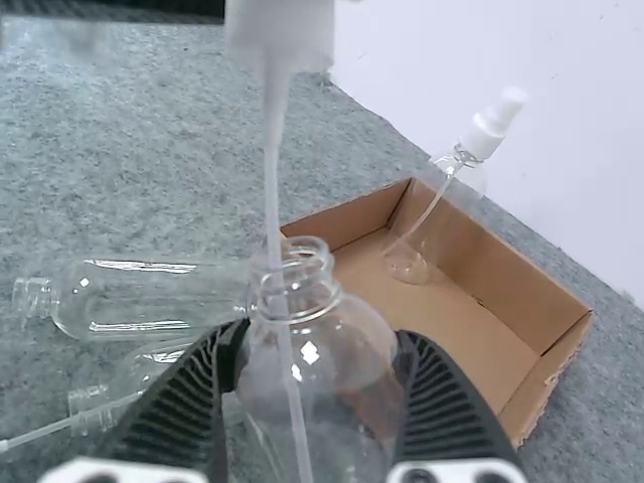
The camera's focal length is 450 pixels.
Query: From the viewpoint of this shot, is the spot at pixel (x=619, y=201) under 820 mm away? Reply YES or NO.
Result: YES
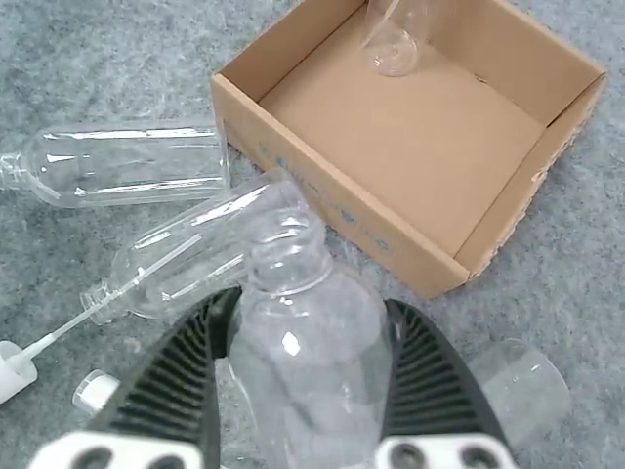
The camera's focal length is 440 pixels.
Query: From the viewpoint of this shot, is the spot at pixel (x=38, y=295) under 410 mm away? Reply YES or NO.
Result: YES
